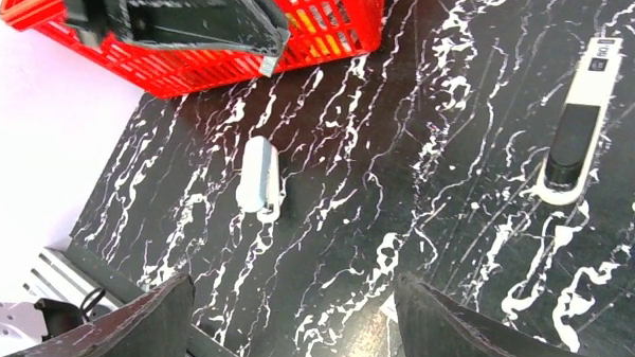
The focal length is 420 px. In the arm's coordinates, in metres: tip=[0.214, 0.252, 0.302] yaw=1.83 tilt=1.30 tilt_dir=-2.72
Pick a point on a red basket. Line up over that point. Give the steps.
Red basket: pixel (332, 10)
Where the gripper would land: (451, 355)
Gap right in the image ≈ -0.054 m
Gap up in the image ≈ 0.348 m
Image right, in the arm's axes = (cos(yaw), sin(yaw)) = (cos(1.83), sin(1.83)) = (-0.256, 0.967)
Image up, in the arm's axes = (-sin(yaw), cos(yaw)) = (-0.967, -0.256)
Move = gap right * image right + gap up * image up = -0.054 * (-0.256, 0.967) + 0.348 * (-0.967, -0.256) = (-0.323, -0.141) m
Target = tip + move = (0.214, 0.252) + (-0.323, -0.141) = (-0.109, 0.111) m
Length of the move = sqrt((-0.323)^2 + (-0.141)^2) = 0.352 m
Already lined up (within 0.02 m)? 0.352 >= 0.02, so no
